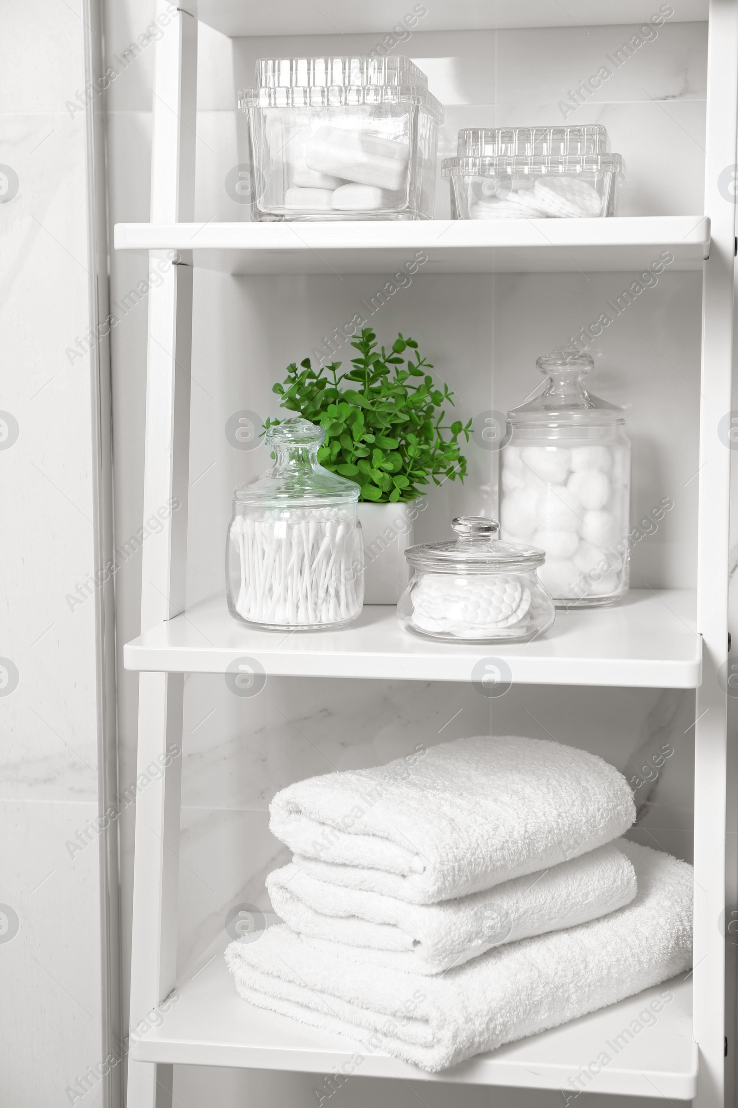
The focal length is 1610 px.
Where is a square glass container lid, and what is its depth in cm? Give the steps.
Position in the image: (340, 83)
Endpoints: (240, 90), (426, 83)
Span in the image = sqrt((426 - 240)**2 + (90 - 83)**2) = 186 px
Actual span ~ 12.2 cm
Distance = focal length * actual span / span in the image = 1610 * 12.2 / 186 = 105.6 cm
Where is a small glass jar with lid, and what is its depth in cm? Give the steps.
Position in the image: (569, 486)
Endpoints: (556, 353), (584, 606)
Span in the image = sqrt((584 - 556)**2 + (606 - 353)**2) = 255 px
Actual span ~ 17.9 cm
Distance = focal length * actual span / span in the image = 1610 * 17.9 / 255 = 113.0 cm
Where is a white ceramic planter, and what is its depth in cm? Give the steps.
Position in the image: (386, 547)
Endpoints: (378, 603), (393, 504)
Span in the image = sqrt((393 - 378)**2 + (603 - 504)**2) = 100 px
Actual span ~ 7.2 cm
Distance = focal length * actual span / span in the image = 1610 * 7.2 / 100 = 115.9 cm
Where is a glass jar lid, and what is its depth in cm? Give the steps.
Position in the image: (475, 550)
Endpoints: (405, 551), (542, 551)
Span in the image = 542 - 405 = 137 px
Actual span ~ 9.1 cm
Distance = focal length * actual span / span in the image = 1610 * 9.1 / 137 = 106.9 cm
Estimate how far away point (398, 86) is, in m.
1.06
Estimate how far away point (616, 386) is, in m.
1.24
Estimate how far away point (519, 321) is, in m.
1.24
